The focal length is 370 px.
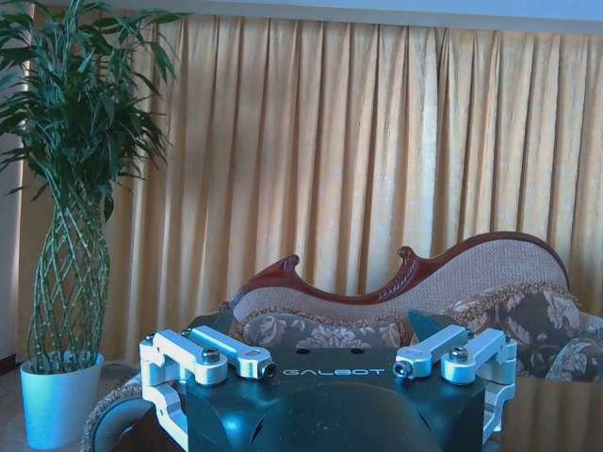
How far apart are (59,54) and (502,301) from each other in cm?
218.9

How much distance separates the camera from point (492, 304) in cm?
155.5

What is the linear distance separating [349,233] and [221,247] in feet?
2.705

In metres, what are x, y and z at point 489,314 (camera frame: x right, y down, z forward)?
(0.782, 0.352, 1.544)

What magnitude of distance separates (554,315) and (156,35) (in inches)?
105.46

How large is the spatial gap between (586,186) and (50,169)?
3.046m

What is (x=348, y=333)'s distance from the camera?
1.583 m

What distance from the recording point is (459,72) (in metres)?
2.352

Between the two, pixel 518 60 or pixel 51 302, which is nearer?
pixel 51 302

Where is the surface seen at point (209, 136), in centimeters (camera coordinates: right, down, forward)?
(-59.9, -60.5, 238.4)

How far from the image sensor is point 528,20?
2195mm

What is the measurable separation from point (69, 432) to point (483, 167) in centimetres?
266.8

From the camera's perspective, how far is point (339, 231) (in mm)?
2367

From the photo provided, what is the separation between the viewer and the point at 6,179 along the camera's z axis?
226.4 cm

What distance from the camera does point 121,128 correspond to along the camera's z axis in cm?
168.9

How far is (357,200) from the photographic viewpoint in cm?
234.5

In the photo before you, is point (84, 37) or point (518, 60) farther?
point (518, 60)

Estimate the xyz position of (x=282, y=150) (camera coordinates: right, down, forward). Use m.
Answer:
(-0.132, -0.512, 2.377)

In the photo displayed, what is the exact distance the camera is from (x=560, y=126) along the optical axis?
92.63 inches

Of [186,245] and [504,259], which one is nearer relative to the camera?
[504,259]

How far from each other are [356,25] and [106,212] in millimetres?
1871
